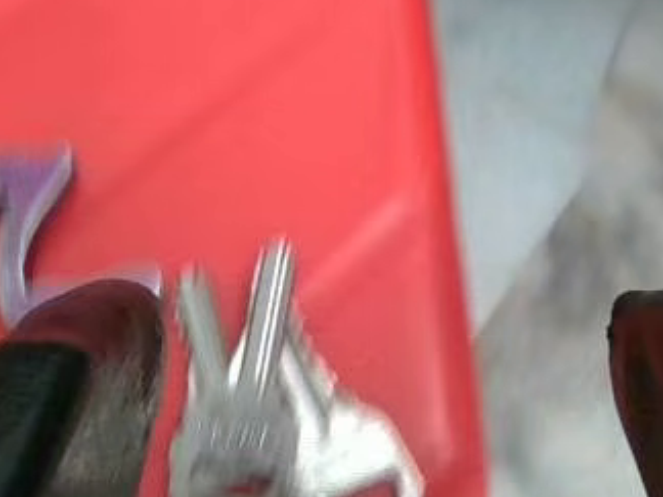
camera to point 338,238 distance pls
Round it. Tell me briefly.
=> Approximately 14 centimeters.
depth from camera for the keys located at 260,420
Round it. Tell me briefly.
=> Somewhere near 12 centimeters.
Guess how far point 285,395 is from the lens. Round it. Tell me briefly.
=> Approximately 13 centimeters.
